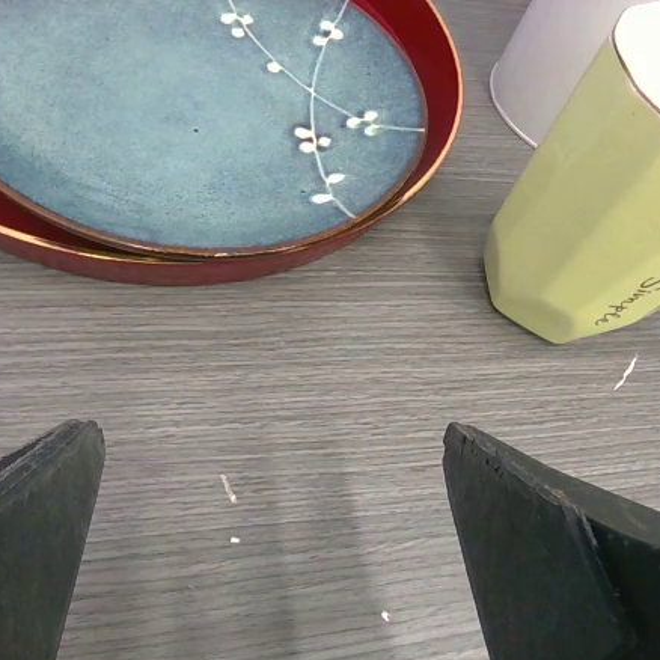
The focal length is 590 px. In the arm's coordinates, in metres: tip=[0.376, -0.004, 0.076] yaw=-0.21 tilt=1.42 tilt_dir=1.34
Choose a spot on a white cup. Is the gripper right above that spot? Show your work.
White cup: at (561, 33)
Going straight down, the gripper lands at: (246, 510)
Error right in the picture ~ 0.144 m
Error up in the picture ~ 0.226 m
Picture right, in the arm's axes = (cos(yaw), sin(yaw)) = (cos(-0.21), sin(-0.21)) = (0.978, -0.208)
Picture up, in the arm's axes = (-sin(yaw), cos(yaw)) = (0.208, 0.978)
Move = error right * picture right + error up * picture up = 0.144 * (0.978, -0.208) + 0.226 * (0.208, 0.978) = (0.188, 0.191) m
Goal = tip + move = (0.376, -0.004) + (0.188, 0.191) = (0.564, 0.187) m
Distance to move = sqrt(0.188**2 + 0.191**2) = 0.268 m
Lined up (within 0.02 m)? 0.268 >= 0.02, so no
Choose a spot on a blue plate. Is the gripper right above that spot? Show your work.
Blue plate: at (161, 127)
Going straight down, the gripper lands at: (246, 510)
Error right in the picture ~ -0.044 m
Error up in the picture ~ 0.162 m
Picture right, in the arm's axes = (cos(yaw), sin(yaw)) = (cos(-0.21), sin(-0.21)) = (0.978, -0.208)
Picture up, in the arm's axes = (-sin(yaw), cos(yaw)) = (0.208, 0.978)
Move = error right * picture right + error up * picture up = -0.044 * (0.978, -0.208) + 0.162 * (0.208, 0.978) = (-0.009, 0.168) m
Goal = tip + move = (0.376, -0.004) + (-0.009, 0.168) = (0.367, 0.164) m
Distance to move = sqrt((-0.009)**2 + 0.168**2) = 0.168 m
Lined up (within 0.02 m)? 0.168 >= 0.02, so no
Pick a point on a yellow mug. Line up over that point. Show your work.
Yellow mug: at (641, 195)
Going straight down, the gripper lands at: (246, 510)
Error right in the picture ~ 0.110 m
Error up in the picture ~ 0.075 m
Picture right, in the arm's axes = (cos(yaw), sin(yaw)) = (cos(-0.21), sin(-0.21)) = (0.978, -0.208)
Picture up, in the arm's axes = (-sin(yaw), cos(yaw)) = (0.208, 0.978)
Move = error right * picture right + error up * picture up = 0.110 * (0.978, -0.208) + 0.075 * (0.208, 0.978) = (0.123, 0.050) m
Goal = tip + move = (0.376, -0.004) + (0.123, 0.050) = (0.499, 0.046) m
Distance to move = sqrt(0.123**2 + 0.050**2) = 0.133 m
Lined up before the move (within 0.02 m)? 0.133 >= 0.02, so no
